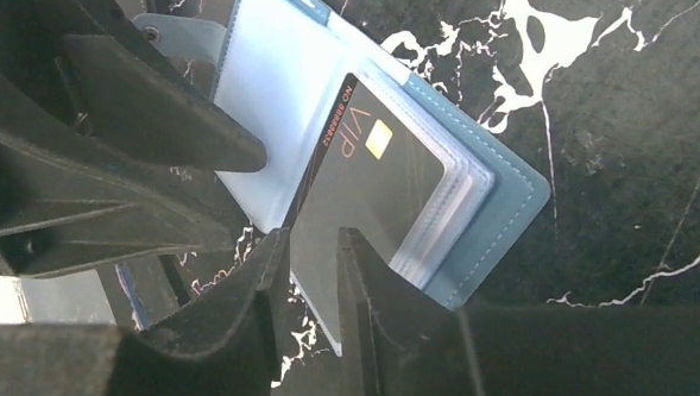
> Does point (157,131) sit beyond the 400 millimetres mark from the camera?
no
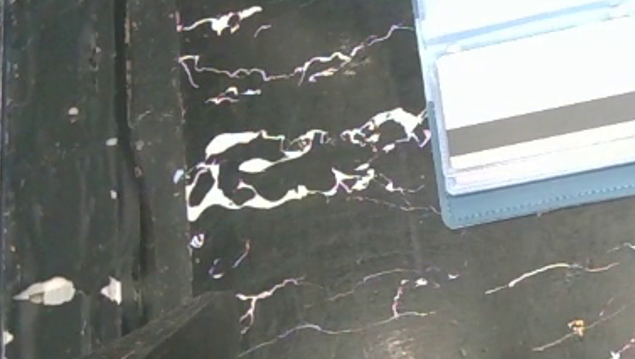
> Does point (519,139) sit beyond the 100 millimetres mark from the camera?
yes
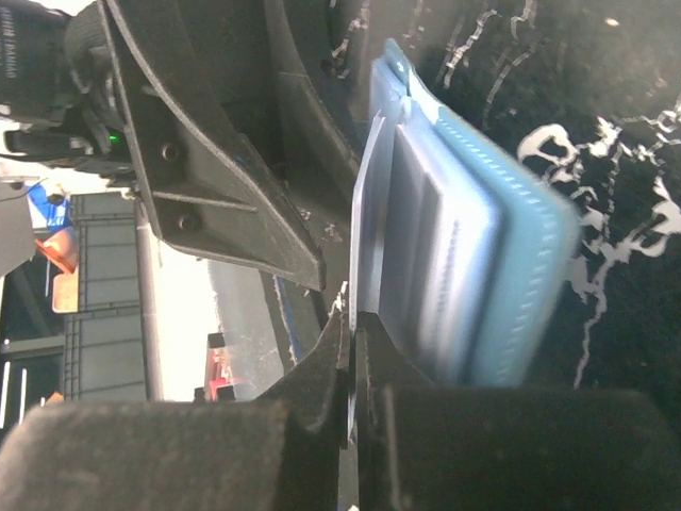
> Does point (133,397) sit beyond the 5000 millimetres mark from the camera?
no
